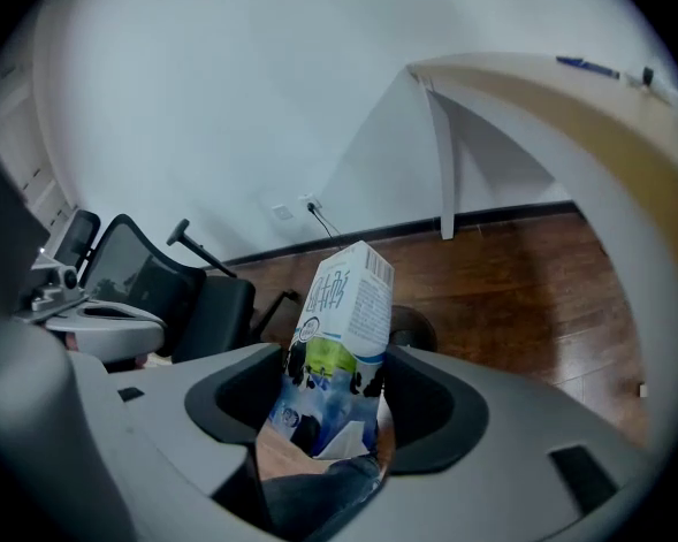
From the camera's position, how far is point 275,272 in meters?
1.246

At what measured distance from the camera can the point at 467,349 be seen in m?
0.531

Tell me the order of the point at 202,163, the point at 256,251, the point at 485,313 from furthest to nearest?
the point at 256,251, the point at 202,163, the point at 485,313

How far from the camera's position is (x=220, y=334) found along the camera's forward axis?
51.6 cm

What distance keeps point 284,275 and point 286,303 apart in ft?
0.723

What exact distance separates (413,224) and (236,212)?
1.027m

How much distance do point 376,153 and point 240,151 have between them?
577 millimetres

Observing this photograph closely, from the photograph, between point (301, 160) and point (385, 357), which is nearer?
point (385, 357)

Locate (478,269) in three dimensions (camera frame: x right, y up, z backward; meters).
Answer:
(0.607, -0.001, -0.637)

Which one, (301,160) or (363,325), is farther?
(301,160)

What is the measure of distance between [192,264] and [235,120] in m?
1.795

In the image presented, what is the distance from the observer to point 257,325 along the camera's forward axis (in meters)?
0.849

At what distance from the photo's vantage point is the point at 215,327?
54.7 cm

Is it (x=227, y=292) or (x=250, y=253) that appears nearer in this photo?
(x=227, y=292)

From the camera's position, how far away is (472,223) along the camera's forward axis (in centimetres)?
72.1

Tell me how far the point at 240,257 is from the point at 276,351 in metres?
1.628

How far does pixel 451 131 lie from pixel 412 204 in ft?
1.132

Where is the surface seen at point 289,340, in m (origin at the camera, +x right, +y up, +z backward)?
(-0.271, -0.382, -0.903)

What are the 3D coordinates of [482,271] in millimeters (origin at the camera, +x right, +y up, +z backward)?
(624, -7, -625)

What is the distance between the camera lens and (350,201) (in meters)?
0.768

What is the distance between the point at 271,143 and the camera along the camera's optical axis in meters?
0.555

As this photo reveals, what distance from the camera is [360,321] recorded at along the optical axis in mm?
84

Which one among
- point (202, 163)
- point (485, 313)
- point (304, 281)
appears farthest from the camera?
point (304, 281)
